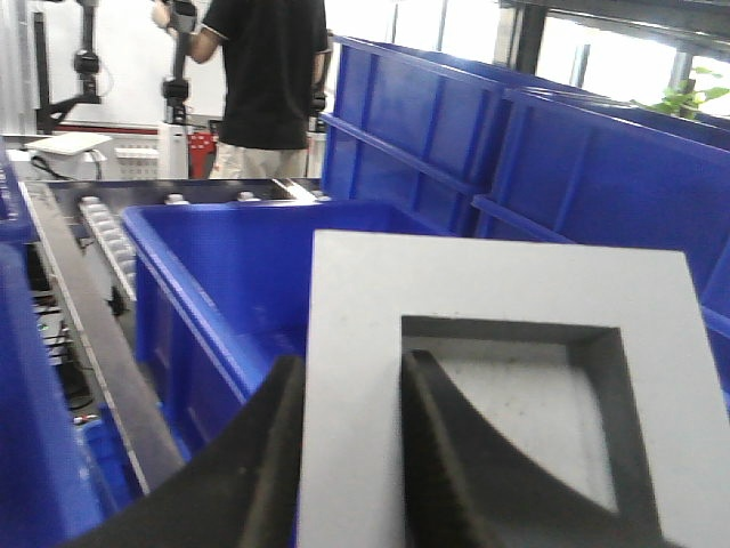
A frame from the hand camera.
**Question:** Let me know the depth of the roller rail @ <100, 228>.
(A) 1.434m
(B) 3.409m
(C) 0.930m
(D) 2.211m
**Answer:** C

**Question:** Give me the range from the camera to the spot at <249, 478>.
(A) 0.042m
(B) 0.072m
**Answer:** B

**Question:** Does the spot at <395, 215> or the spot at <316, 258> sit farther from the camera?
(A) the spot at <316, 258>
(B) the spot at <395, 215>
**Answer:** B

**Question:** depth of the spot at <659, 169>
(A) 1.254m
(B) 0.318m
(C) 0.631m
(D) 2.489m
**Answer:** C

**Question:** Which of the spot at <79, 468> and the spot at <284, 396> is at the greater distance from the camera?
(A) the spot at <79, 468>
(B) the spot at <284, 396>
**Answer:** A

**Question:** Estimate the distance from the camera to the spot at <57, 502>.
(A) 0.268m
(B) 0.126m
(C) 0.059m
(D) 0.570m
**Answer:** A

